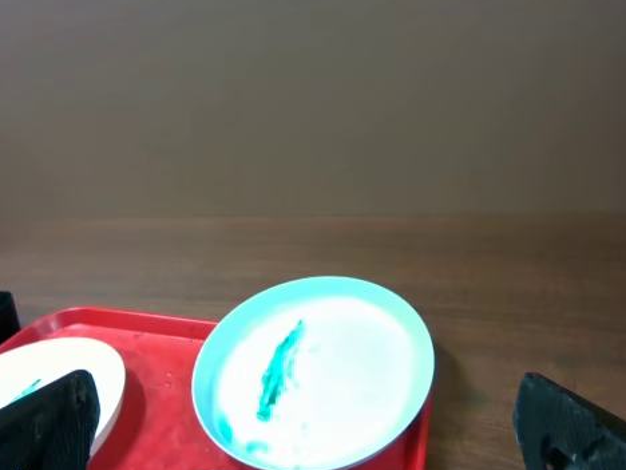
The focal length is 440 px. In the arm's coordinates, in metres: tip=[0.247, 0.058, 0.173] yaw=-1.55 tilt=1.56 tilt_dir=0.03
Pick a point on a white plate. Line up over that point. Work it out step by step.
White plate: at (327, 332)
Where the gripper would land: below the picture
Offset right in the picture ≈ -0.005 m
Offset up in the picture ≈ 0.229 m
Picture right, in the arm's axes = (cos(yaw), sin(yaw)) = (cos(-1.55), sin(-1.55)) = (0.021, -1.000)
Picture up, in the arm's axes = (-sin(yaw), cos(yaw)) = (1.000, 0.021)
Move = offset right × picture right + offset up × picture up = -0.005 × (0.021, -1.000) + 0.229 × (1.000, 0.021) = (0.229, 0.010) m
Target = tip + move = (0.247, 0.058) + (0.229, 0.010) = (0.476, 0.068) m
Distance to move = √(0.229² + 0.010²) = 0.229 m
Lined up to begin with (within 0.02 m)? 0.229 ≥ 0.02, so no
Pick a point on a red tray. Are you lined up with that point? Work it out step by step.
Red tray: at (159, 443)
Where the gripper would land: below the picture
Offset right in the picture ≈ -0.131 m
Offset up in the picture ≈ 0.144 m
Picture right, in the arm's axes = (cos(yaw), sin(yaw)) = (cos(-1.55), sin(-1.55)) = (0.021, -1.000)
Picture up, in the arm's axes = (-sin(yaw), cos(yaw)) = (1.000, 0.021)
Move = offset right × picture right + offset up × picture up = -0.131 × (0.021, -1.000) + 0.144 × (1.000, 0.021) = (0.141, 0.134) m
Target = tip + move = (0.247, 0.058) + (0.141, 0.134) = (0.388, 0.192) m
Distance to move = √(0.141² + 0.134²) = 0.195 m
Lined up (within 0.02 m)? 0.195 ≥ 0.02, so no
